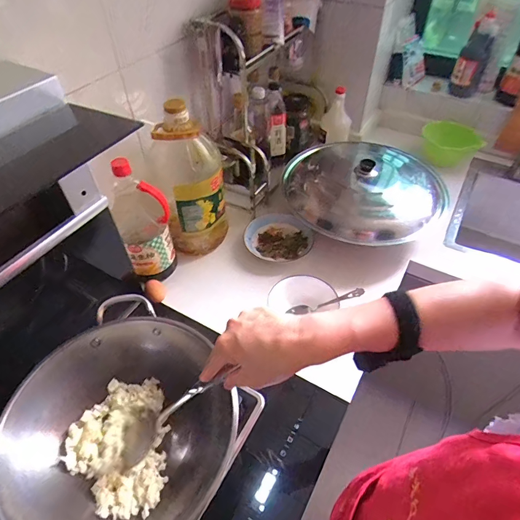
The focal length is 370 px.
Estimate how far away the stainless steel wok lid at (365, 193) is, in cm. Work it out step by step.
Edges: (283, 193), (448, 193)
Physical span ≈ 41.7 cm
Span in the image = 448 - 283 = 165 px
Depth = focal length × physical span / span in the image = 370 × 41.7 / 165 = 93.5 cm
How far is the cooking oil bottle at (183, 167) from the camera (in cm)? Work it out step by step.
Edges: (167, 100), (212, 251)
Physical span ≈ 34.3 cm
Span in the image = √((212 - 167)² + (251 - 100)²) = 158 px
Depth = focal length × physical span / span in the image = 370 × 34.3 / 158 = 80.3 cm
